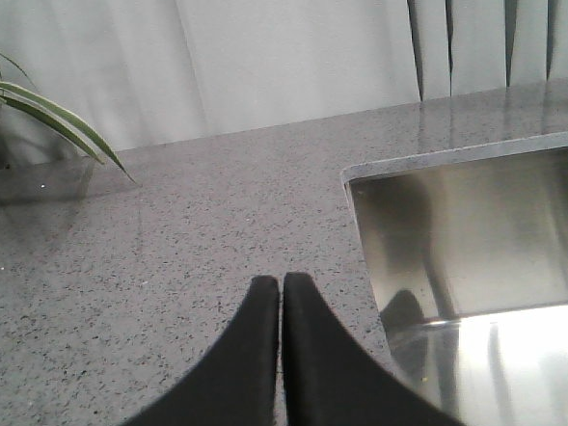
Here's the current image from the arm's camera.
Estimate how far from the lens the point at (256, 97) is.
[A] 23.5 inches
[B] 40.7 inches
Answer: A
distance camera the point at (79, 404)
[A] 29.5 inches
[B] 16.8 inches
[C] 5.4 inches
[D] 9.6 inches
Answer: D
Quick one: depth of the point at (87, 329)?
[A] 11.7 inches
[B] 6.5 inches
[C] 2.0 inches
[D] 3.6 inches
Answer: A
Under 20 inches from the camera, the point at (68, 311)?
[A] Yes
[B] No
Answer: A
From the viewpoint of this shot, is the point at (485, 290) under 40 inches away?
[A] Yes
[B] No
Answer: A
